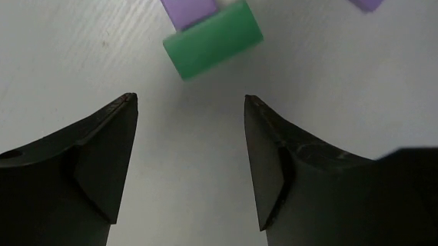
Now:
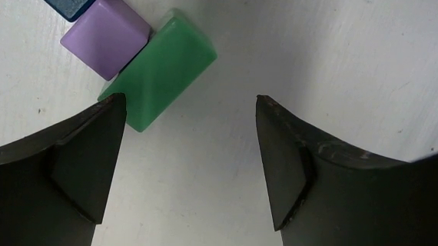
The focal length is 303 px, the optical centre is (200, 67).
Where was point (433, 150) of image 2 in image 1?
hidden
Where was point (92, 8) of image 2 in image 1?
out of view
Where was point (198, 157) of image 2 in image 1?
[212, 129]
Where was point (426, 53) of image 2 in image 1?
[422, 104]
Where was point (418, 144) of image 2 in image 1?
hidden
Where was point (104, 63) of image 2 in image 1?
[180, 15]
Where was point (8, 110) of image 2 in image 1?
[80, 34]
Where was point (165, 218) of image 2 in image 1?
[163, 177]
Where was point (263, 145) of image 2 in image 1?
on the gripper
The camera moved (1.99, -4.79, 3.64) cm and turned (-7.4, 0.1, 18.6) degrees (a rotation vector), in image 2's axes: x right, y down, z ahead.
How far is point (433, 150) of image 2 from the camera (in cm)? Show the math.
Same point in image 1: hidden, so can't triangulate
Depth by eye ≈ 22.3 cm
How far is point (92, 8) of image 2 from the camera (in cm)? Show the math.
Same point in image 1: out of view, so can't triangulate
Depth by eye ≈ 13.6 cm
